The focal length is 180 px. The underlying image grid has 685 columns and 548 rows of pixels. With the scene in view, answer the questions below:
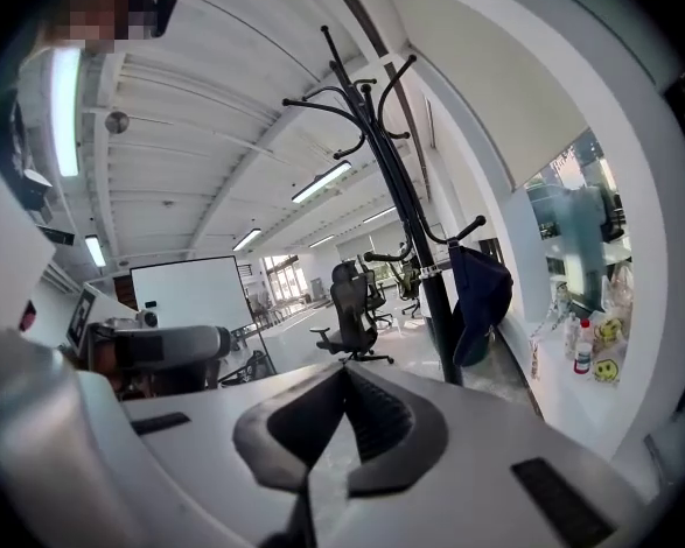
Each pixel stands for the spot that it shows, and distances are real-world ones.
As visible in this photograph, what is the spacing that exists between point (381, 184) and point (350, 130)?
1824 millimetres

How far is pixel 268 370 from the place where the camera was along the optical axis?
2215 millimetres

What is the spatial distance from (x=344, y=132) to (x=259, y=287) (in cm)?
375.8

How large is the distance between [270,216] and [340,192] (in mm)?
1695

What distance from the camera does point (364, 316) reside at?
65.85 inches

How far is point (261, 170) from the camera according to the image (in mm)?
2267

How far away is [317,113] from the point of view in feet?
5.422

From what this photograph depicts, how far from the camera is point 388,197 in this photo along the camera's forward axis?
4068 millimetres

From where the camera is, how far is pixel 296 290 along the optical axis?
423.7 cm

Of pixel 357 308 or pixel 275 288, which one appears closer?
pixel 357 308

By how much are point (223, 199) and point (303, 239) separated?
7.801 ft

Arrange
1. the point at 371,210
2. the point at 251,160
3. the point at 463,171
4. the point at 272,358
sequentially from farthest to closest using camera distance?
the point at 371,210 → the point at 272,358 → the point at 251,160 → the point at 463,171

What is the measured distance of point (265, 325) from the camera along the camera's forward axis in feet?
13.258

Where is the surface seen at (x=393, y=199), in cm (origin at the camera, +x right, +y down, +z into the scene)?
(12.0, -17.4, 38.7)

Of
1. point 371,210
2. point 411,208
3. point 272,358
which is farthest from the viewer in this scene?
point 371,210

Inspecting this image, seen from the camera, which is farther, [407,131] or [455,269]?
[407,131]

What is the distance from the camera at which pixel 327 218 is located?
446.7 cm

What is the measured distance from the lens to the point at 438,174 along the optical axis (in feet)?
7.614

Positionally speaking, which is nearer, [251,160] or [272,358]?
[251,160]

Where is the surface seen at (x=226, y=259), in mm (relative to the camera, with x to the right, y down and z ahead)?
(-1451, -188, 1983)

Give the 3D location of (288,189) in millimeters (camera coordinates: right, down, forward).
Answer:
(-1001, -1582, 3039)

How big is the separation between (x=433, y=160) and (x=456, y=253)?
291.0 centimetres

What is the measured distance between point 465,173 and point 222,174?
312.1 centimetres
